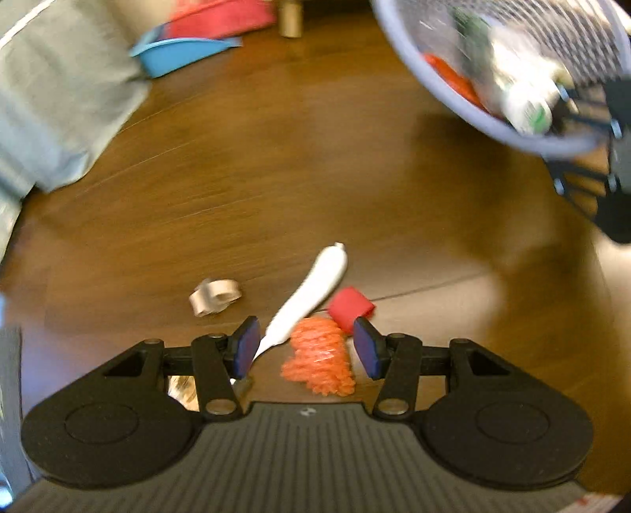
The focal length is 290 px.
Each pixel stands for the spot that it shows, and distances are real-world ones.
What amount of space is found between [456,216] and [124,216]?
441mm

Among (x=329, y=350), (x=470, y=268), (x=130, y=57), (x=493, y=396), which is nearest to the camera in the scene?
(x=493, y=396)

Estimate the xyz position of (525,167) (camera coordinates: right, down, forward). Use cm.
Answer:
(25.7, -10.5, 28.0)

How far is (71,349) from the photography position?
30.9cm

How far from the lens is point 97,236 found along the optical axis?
381mm

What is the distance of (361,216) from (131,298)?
0.952 ft

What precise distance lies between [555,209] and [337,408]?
1.120 ft

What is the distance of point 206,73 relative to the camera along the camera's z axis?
0.510m

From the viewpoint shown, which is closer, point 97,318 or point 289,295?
point 289,295

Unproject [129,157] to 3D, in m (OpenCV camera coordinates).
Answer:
(-0.334, -0.176, 0.446)

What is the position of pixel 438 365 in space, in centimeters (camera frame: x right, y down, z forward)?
(4.4, 3.8, 9.1)

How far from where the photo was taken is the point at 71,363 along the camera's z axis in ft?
0.983

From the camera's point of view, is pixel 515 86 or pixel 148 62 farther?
pixel 148 62

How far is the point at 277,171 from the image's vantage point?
345 millimetres

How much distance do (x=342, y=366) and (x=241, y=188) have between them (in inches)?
9.34

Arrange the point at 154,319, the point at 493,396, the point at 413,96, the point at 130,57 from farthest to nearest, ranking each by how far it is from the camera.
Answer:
the point at 130,57
the point at 413,96
the point at 154,319
the point at 493,396

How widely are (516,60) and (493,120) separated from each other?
0.066 m

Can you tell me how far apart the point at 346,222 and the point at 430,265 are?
0.306ft

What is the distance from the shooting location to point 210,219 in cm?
33.7

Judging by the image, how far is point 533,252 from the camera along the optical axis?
0.241 metres

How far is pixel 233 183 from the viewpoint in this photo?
35.3 centimetres

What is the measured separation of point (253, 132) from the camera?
386mm

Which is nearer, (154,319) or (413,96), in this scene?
(154,319)
